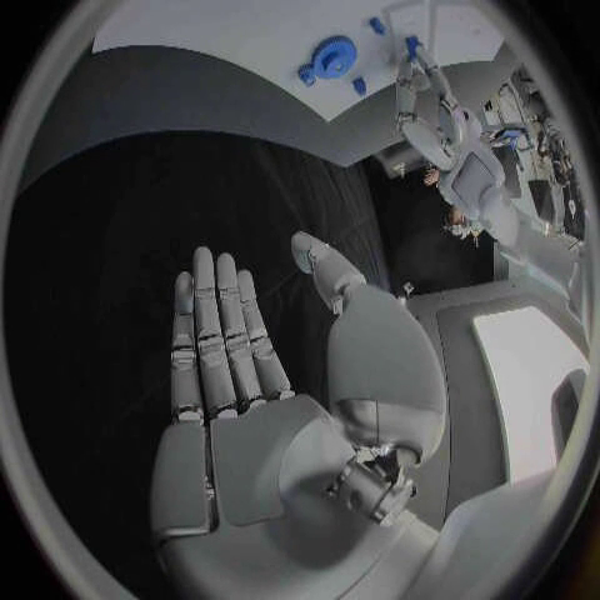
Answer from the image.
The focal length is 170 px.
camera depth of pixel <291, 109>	21.9 cm
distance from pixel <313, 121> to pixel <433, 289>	307.0 cm
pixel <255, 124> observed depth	22.2 cm
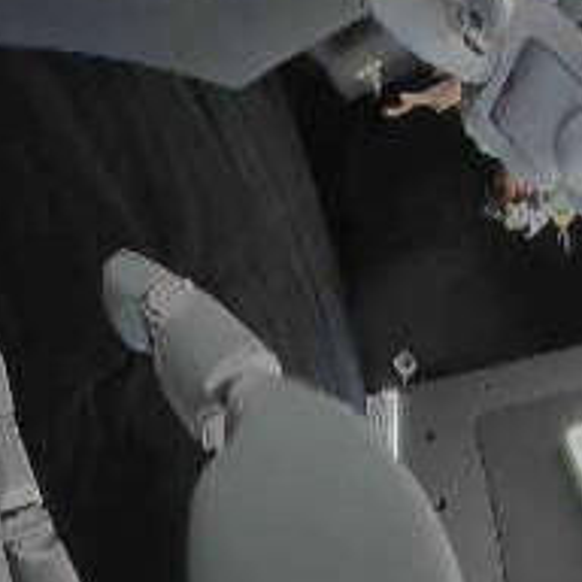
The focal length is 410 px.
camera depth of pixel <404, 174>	263.3 cm
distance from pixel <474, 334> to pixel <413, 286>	51.9 cm
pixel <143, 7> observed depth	33.4 cm
